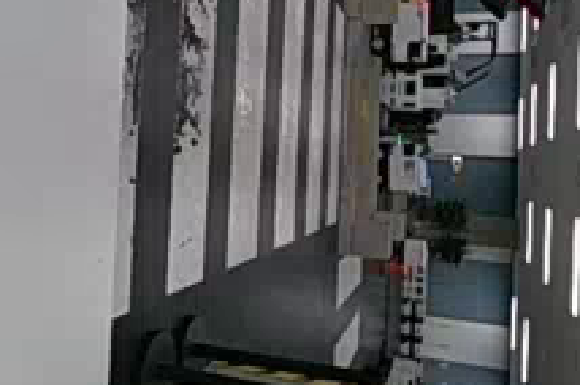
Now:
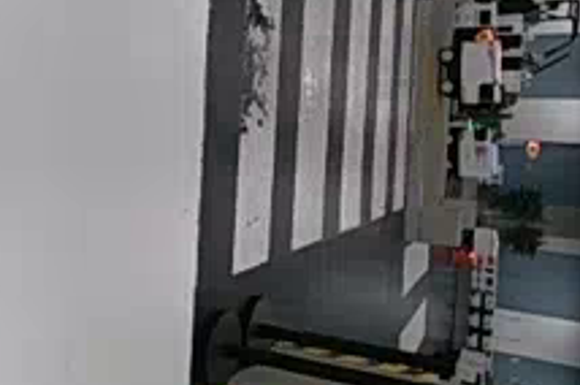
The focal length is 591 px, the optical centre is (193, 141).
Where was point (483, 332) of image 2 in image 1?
[414, 339]
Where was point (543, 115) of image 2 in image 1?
[466, 130]
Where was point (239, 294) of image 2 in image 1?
[174, 314]
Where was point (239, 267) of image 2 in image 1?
[174, 287]
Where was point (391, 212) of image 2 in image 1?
[325, 227]
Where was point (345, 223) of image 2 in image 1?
[280, 240]
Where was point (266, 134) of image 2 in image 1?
[200, 153]
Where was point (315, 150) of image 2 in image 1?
[250, 168]
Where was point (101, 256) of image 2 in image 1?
[9, 305]
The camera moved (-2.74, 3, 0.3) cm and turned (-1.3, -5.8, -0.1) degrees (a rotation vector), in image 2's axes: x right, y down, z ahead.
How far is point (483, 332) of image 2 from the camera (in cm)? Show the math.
In image 1: (414, 339)
Lens distortion: small
Without the rotation = (414, 339) rotated by (1.3, 5.8, 0.1) degrees = (483, 333)
Disparity in y = 333 − 332 = 1 px, too small to triangulate
Depth by eye ≈ 1272.9 cm
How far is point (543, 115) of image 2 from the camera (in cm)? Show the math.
In image 1: (466, 130)
Lens distortion: small
Without the rotation = (466, 130) rotated by (1.3, 5.8, 0.1) degrees = (543, 116)
Disparity in y = 116 − 115 = 1 px, too small to triangulate
Depth by eye ≈ 1315.0 cm
